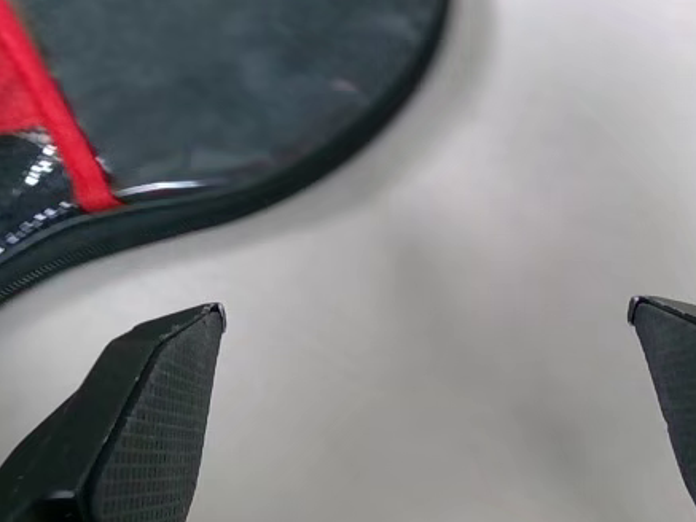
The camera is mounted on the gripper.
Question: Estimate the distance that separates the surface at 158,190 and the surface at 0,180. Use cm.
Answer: Around 5.1 cm

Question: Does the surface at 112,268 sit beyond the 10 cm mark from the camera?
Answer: Yes

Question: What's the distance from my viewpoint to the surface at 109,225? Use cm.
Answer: Around 19.7 cm

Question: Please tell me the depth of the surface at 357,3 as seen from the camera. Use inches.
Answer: Around 8.1 in

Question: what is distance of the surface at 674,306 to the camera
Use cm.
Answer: Around 9.3 cm

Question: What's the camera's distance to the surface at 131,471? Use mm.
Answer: Around 67 mm

